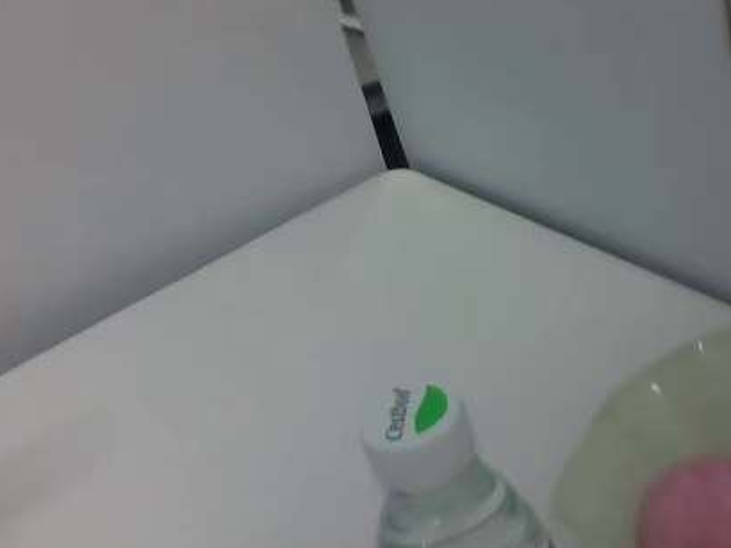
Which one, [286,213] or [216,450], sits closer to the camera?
[216,450]

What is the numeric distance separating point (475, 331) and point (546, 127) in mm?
142

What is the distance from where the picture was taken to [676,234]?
2.055 feet

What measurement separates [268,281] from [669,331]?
1.040 ft

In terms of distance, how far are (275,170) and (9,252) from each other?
20.8 centimetres

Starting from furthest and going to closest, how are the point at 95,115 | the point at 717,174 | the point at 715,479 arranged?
the point at 95,115 → the point at 717,174 → the point at 715,479

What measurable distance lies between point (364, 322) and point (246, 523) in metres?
0.178

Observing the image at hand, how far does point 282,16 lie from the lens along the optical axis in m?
0.830

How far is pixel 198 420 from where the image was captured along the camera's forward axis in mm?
677

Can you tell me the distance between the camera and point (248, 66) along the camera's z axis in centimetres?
83.2

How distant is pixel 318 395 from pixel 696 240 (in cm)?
24.3

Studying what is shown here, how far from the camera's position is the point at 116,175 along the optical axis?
82.0 cm

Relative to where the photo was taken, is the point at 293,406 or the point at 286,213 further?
the point at 286,213

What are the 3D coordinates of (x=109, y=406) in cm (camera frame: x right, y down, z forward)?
(-16.7, 8.6, 72.4)

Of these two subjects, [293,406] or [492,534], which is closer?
[492,534]

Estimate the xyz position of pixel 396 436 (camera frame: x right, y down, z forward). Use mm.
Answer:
(9, 46, 306)

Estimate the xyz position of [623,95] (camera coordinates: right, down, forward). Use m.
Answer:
(0.145, -0.101, 0.602)

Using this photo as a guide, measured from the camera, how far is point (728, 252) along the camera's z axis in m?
0.592

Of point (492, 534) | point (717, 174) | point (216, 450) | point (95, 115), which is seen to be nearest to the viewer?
point (492, 534)

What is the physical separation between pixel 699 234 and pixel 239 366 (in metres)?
0.305

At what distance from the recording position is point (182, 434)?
0.670 meters

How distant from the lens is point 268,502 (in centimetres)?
58.9

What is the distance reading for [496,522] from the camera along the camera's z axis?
0.323 m
